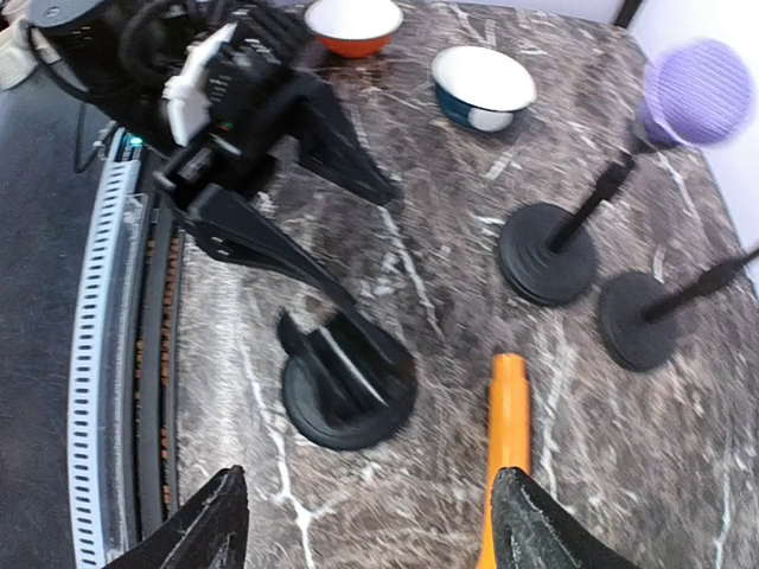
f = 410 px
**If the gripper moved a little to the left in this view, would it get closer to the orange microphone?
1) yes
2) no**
2

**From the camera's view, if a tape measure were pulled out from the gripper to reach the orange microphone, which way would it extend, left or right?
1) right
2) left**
1

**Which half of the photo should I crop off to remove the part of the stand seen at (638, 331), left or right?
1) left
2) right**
2

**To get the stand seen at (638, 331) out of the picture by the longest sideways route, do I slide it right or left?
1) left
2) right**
1

